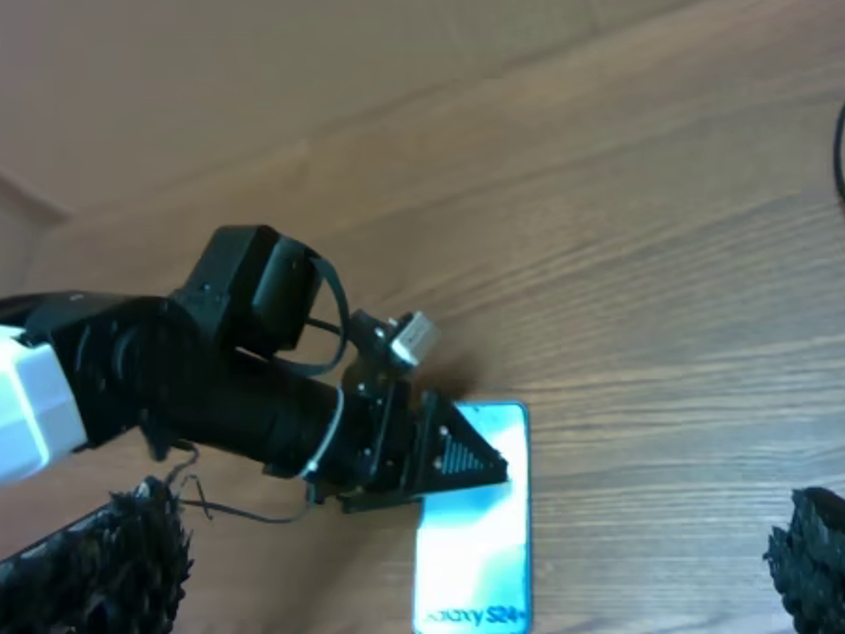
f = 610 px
Along the tool axis, the phone sits beyond the tool tip by 25.4cm.
Relative to my fingers, the phone is on my left.
Looking through the wrist camera, the vertical separation between the gripper's forward line and the phone is 26.4cm down.
